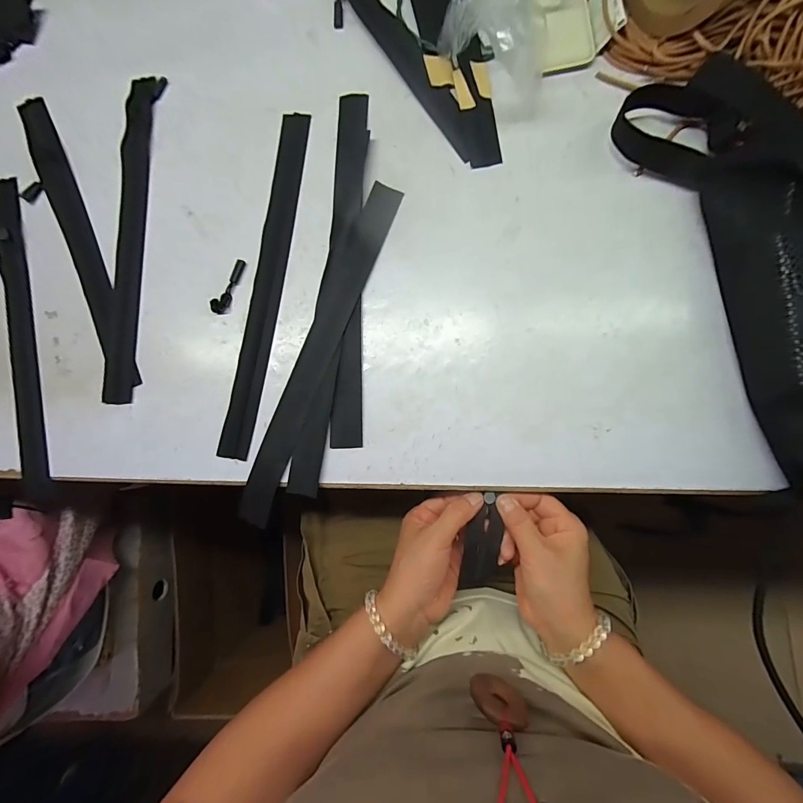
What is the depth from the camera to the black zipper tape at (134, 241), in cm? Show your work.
Edge pixels: (148, 76), (116, 405)
True size parallel to the image plane ≈ 34.5 cm
Size in the image = sqrt((148 - 116)^2 + (405 - 76)^2) = 331 px
Focal length ≈ 370 px
Distance = focal length * true size / size in the image = 370 * 34.5 / 331 = 38.6 cm
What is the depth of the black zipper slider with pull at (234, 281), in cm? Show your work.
Edge pixels: (244, 260), (215, 314)
True size parallel to the image plane ≈ 6.0 cm
Size in the image = sqrt((244 - 215)^2 + (314 - 260)^2) = 61 px
Distance = focal length * true size / size in the image = 370 * 6.0 / 61 = 36.4 cm
